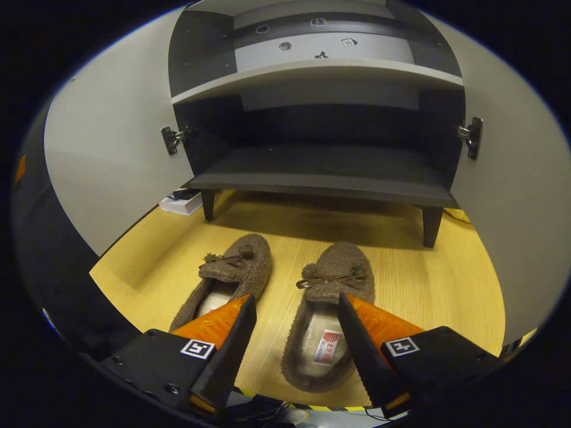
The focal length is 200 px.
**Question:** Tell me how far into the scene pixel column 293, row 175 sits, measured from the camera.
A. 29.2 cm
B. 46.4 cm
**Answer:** A

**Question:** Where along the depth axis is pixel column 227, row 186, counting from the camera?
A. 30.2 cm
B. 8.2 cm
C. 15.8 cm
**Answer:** A

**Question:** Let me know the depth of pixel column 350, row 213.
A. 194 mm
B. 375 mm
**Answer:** B

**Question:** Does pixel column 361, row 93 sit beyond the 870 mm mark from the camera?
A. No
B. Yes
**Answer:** A

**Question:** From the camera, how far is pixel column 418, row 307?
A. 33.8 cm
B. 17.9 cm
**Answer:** B

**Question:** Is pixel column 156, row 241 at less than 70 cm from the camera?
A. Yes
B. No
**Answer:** A

